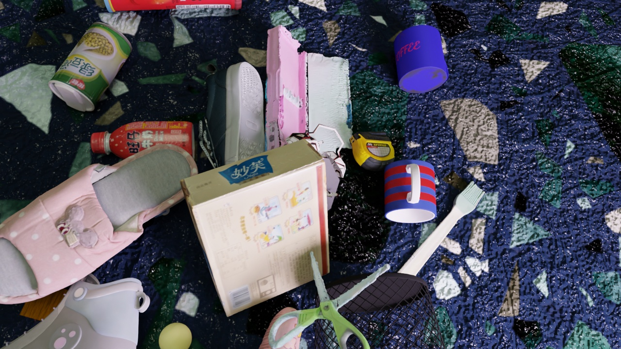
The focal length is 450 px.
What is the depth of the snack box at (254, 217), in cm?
54.9
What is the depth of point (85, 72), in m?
0.630
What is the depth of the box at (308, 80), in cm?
71.5
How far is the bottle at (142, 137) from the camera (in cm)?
63.8
